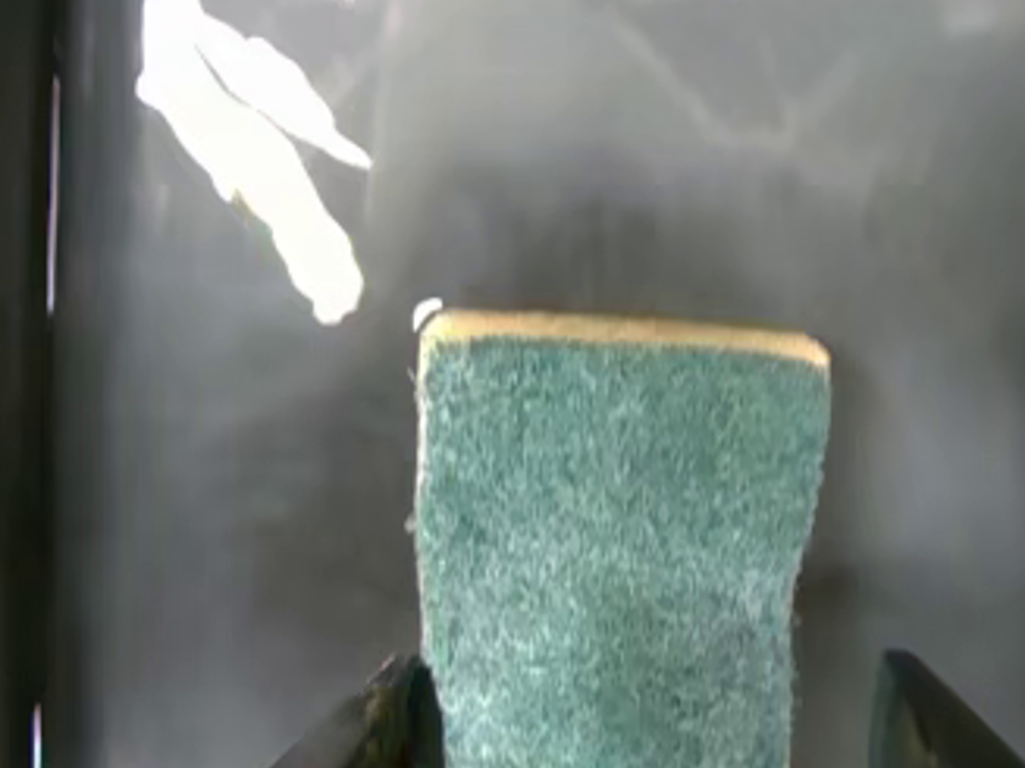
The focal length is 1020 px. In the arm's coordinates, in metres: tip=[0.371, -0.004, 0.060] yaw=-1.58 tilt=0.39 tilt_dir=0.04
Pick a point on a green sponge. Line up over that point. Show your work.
Green sponge: pixel (625, 437)
Where the gripper would land: (656, 583)
Gap right in the picture: about -0.004 m
Gap up in the picture: about 0.019 m
Picture right, in the arm's axes = (cos(yaw), sin(yaw)) = (cos(-1.58), sin(-1.58)) = (-0.009, -1.000)
Picture up, in the arm's axes = (-sin(yaw), cos(yaw)) = (1.000, -0.009)
Move = gap right * picture right + gap up * picture up = -0.004 * (-0.009, -1.000) + 0.019 * (1.000, -0.009) = (0.019, 0.004) m
Target = tip + move = (0.371, -0.004) + (0.019, 0.004) = (0.390, 0.000) m
Length of the move = sqrt(0.019^2 + 0.004^2) = 0.019 m
Lined up to begin with (within 0.02 m)? 0.019 < 0.02, so yes
